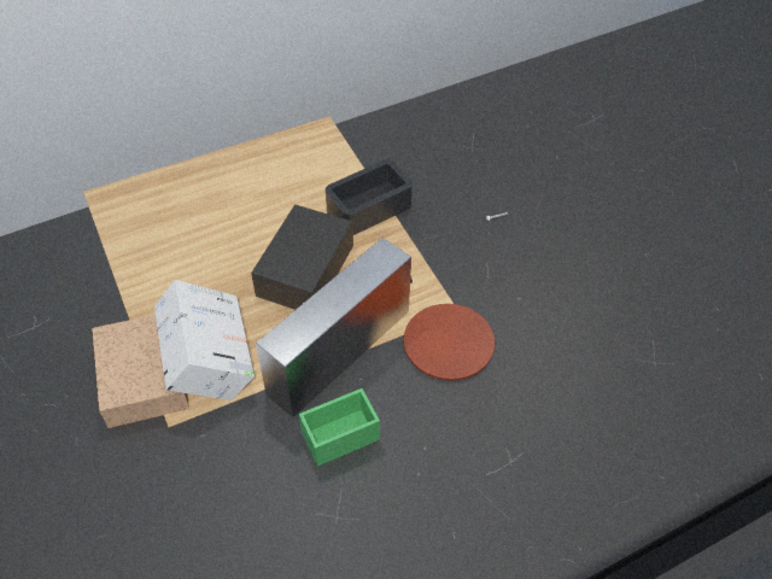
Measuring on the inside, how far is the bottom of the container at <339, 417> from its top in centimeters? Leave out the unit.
3.6
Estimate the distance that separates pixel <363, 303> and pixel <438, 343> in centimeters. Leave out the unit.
11.9
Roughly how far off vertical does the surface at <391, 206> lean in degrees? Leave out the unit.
0
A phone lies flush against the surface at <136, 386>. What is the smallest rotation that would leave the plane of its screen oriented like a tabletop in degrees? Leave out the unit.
0
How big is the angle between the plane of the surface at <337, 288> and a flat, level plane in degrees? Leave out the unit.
0
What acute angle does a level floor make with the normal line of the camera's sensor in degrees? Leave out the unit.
52
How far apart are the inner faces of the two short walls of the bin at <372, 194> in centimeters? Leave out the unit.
8.3
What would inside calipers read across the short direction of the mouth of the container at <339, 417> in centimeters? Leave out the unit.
3.5
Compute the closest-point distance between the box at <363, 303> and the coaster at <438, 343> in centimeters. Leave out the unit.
0.9
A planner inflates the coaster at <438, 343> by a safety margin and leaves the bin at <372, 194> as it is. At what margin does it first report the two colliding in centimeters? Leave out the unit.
14.2
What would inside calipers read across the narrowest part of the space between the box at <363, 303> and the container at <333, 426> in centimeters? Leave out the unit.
1.9
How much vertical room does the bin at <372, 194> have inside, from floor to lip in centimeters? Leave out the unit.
3.0
